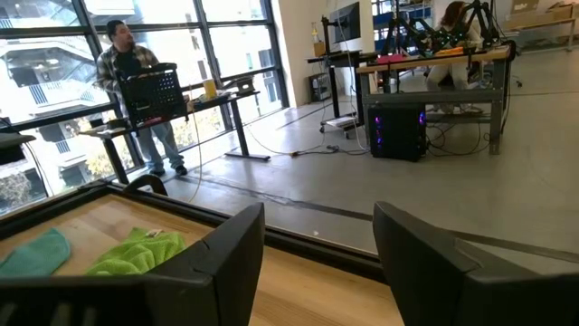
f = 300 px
**Question:** Does the end effector need a leftward or rightward shift to align with the green cloth located at (143, 252)?
**Answer:** Left.

**Question:** Tool tip moves 40 cm along its heading. Still short of the green cloth located at (143, 252) afterwards? Answer yes or no.
**Answer:** No.

**Question:** In the wrist cam, what up/down offset separates the end effector's pointing axis from the green cloth located at (143, 252), in cm?
**Answer:** 18.7 cm down.

